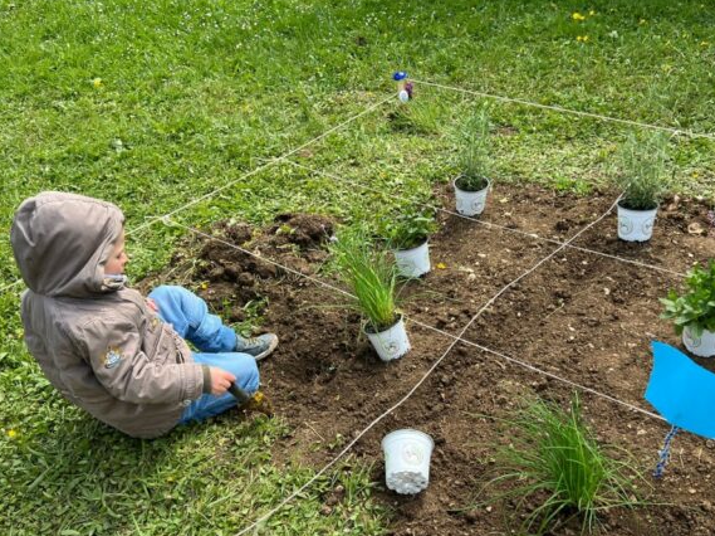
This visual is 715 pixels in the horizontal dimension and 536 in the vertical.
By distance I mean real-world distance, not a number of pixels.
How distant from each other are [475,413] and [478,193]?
4.43 ft

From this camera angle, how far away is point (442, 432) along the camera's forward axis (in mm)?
2580

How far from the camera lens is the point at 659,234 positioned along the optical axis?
11.0ft

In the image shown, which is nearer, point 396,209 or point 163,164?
point 396,209

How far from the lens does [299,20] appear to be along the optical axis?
672 centimetres

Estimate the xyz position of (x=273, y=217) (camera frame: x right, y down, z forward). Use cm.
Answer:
(-47, -28, 403)

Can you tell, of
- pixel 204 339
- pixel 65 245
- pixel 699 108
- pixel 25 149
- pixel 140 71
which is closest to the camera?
pixel 65 245

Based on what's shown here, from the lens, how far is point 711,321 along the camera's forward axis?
2538mm

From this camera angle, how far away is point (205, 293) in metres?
3.52

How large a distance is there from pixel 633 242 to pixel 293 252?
1.68m

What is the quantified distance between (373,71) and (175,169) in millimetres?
1792

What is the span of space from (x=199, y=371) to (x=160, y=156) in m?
2.70

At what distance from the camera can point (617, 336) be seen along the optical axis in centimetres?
284

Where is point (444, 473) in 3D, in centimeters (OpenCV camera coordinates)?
(30, 72, 244)

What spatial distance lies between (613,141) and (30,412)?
337cm

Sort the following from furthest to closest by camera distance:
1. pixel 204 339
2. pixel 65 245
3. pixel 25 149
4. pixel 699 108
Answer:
pixel 25 149 > pixel 699 108 > pixel 204 339 > pixel 65 245

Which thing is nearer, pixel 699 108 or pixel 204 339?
pixel 204 339

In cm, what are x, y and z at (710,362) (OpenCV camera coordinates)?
(136, 36, 266)

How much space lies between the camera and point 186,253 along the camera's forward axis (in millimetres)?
3861

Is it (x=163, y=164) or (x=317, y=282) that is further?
(x=163, y=164)

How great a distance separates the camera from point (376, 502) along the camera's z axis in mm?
2409

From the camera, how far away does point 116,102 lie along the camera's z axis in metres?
5.85

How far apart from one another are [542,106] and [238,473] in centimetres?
315
